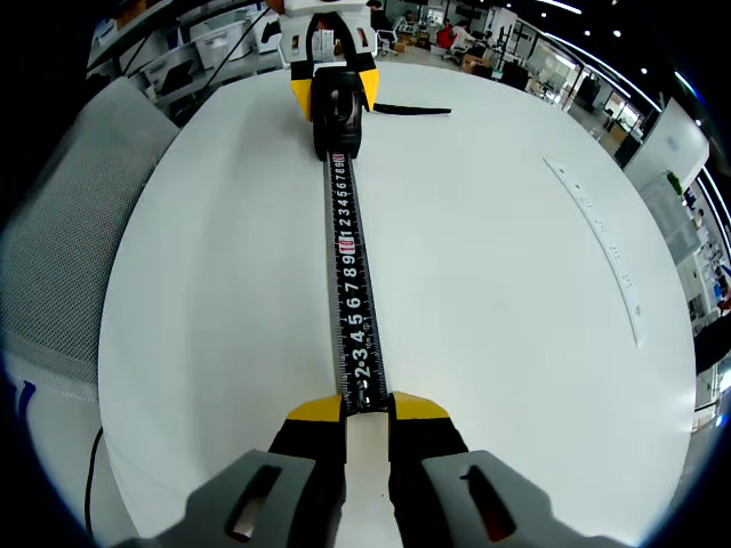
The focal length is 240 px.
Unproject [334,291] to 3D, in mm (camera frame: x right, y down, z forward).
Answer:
(-22, 5, 147)

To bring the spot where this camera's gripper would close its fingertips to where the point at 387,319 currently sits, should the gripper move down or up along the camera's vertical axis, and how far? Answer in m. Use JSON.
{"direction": "up", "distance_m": 0.040}

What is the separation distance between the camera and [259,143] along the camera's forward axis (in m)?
0.223

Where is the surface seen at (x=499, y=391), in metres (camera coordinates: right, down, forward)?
(0.085, 0.070, 0.131)

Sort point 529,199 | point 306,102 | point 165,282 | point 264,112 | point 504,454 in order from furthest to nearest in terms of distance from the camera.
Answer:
point 264,112 → point 529,199 → point 306,102 → point 165,282 → point 504,454

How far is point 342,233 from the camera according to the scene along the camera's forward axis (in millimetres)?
162

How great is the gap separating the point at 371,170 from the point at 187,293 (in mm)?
187

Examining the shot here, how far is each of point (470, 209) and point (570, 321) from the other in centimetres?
13.5

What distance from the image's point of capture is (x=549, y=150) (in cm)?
28.5

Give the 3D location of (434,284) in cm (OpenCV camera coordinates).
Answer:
(4.4, 0.1, 16.0)

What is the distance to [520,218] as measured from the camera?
0.196 meters

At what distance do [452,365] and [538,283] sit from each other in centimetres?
10.7

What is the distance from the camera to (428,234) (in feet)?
0.580

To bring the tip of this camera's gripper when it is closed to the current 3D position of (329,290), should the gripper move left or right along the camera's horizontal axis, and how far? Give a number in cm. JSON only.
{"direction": "left", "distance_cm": 2.9}

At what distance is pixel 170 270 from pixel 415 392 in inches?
8.15

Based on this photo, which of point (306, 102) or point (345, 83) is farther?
point (306, 102)

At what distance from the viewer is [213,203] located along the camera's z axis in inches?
7.15

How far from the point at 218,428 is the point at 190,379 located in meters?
0.038

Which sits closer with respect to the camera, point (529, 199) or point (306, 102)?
point (306, 102)

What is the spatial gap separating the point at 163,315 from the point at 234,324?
0.230ft

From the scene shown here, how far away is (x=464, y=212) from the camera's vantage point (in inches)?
7.49

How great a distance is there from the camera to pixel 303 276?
15.6cm

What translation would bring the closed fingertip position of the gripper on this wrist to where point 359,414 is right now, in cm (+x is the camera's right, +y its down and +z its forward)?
(-1.0, 1.3, -0.3)

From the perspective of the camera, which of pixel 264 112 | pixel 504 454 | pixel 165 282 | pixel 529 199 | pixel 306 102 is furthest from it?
pixel 264 112

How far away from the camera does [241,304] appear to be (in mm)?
145

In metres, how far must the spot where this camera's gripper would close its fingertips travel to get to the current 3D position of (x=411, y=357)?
0.030

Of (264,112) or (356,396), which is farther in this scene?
(264,112)
